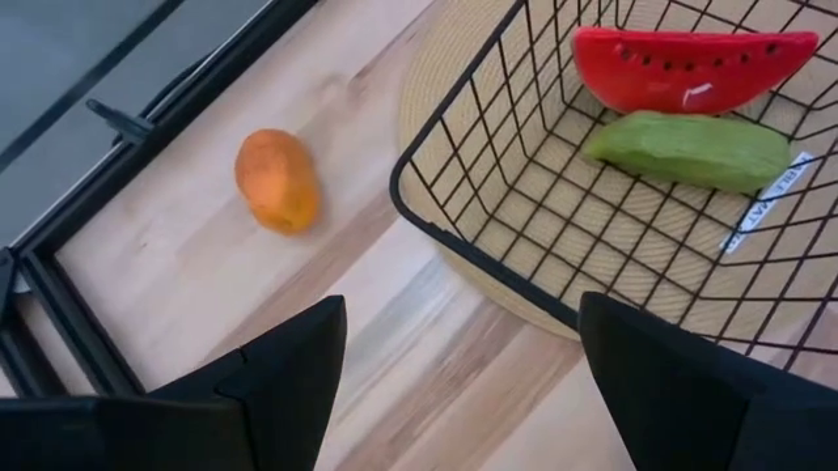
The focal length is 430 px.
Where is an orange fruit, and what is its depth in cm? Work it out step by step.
Position in the image: (278, 182)
Endpoints: (254, 132), (303, 230)
Span in pixels = √((303 - 254)² + (230 - 132)²) = 110 px
Actual span ≈ 8.8 cm
Distance from the camera = focal length × actual span / span in pixels = 430 × 8.8 / 110 = 34.4 cm
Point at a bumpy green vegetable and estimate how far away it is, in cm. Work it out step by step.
Position in the image: (702, 151)
Endpoints: (682, 183), (693, 115)
Span in pixels = √((693 - 682)² + (183 - 115)²) = 69 px
Actual span ≈ 4.6 cm
Distance from the camera = focal length × actual span / span in pixels = 430 × 4.6 / 69 = 28.7 cm
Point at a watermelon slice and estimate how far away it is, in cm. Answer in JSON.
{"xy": [668, 72], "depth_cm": 29.3}
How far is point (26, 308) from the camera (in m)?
0.388
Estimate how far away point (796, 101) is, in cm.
32.0
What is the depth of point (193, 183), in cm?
39.7
